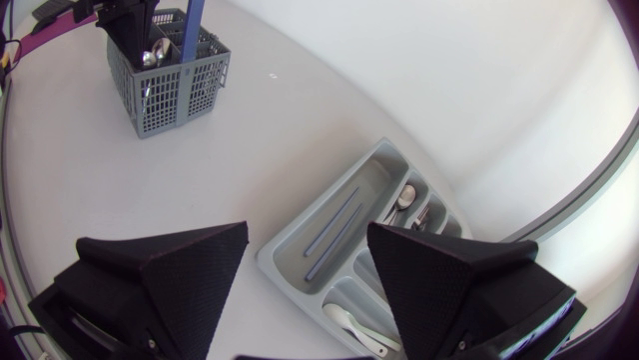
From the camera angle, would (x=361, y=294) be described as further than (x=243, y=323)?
Yes

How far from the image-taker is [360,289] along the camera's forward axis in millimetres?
252

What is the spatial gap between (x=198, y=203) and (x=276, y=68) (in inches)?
16.21

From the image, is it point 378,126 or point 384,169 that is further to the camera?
point 378,126

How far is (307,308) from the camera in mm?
217

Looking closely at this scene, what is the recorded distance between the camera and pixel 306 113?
0.480 m

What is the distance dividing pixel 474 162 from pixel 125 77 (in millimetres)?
885

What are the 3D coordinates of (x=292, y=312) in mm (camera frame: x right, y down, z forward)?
(-22, 174, 236)

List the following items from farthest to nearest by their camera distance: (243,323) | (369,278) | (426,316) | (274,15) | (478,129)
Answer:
(274,15), (478,129), (369,278), (243,323), (426,316)

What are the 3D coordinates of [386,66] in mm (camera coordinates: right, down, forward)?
(236, -314, 622)

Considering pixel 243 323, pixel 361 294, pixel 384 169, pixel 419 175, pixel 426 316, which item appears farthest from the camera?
pixel 384 169

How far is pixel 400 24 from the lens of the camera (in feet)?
1.736

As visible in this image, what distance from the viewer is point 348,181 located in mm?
412

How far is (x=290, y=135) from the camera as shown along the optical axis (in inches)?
16.33

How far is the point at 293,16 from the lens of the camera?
0.675 meters

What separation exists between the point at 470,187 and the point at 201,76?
2.720 ft

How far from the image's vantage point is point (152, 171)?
9.94 inches

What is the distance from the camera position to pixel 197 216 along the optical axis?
0.829ft

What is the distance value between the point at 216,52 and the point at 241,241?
30.3 cm

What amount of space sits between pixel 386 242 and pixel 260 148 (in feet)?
1.010

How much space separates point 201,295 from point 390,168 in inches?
17.97

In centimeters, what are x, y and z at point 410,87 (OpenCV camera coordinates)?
(30.7, -24.8, 61.6)
